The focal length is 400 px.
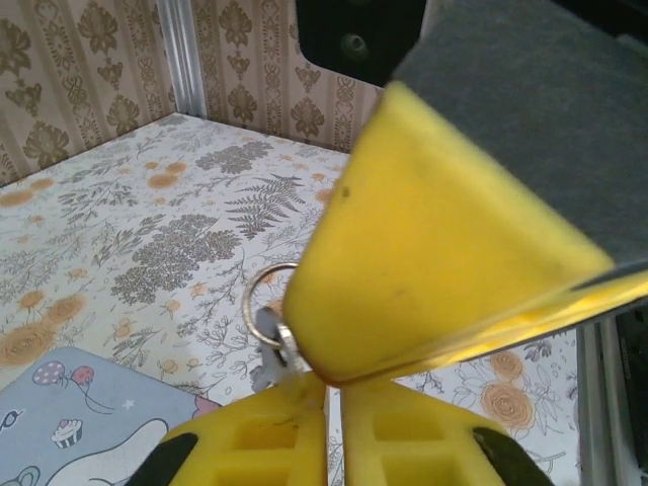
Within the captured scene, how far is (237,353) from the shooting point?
334 mm

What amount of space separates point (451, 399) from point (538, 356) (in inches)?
3.85

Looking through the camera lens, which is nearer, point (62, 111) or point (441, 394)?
point (441, 394)

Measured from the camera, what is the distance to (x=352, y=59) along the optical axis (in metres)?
0.127

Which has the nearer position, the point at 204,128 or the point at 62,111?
the point at 62,111

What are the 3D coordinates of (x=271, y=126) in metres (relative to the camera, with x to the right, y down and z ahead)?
(-0.107, -0.226, 0.758)

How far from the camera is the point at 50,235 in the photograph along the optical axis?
0.450 m

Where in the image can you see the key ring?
(268, 329)

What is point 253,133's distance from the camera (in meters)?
0.699

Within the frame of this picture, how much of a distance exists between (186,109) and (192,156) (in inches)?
8.85

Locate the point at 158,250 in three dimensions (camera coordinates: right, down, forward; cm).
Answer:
(-18.8, 0.8, 43.7)

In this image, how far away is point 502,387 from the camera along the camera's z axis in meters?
0.319

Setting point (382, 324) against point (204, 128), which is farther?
point (204, 128)

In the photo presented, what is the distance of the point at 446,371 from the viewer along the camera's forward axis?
329 millimetres

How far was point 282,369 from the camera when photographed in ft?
0.210

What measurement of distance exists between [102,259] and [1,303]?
93 mm

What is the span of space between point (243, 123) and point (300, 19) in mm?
699

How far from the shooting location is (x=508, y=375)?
328mm
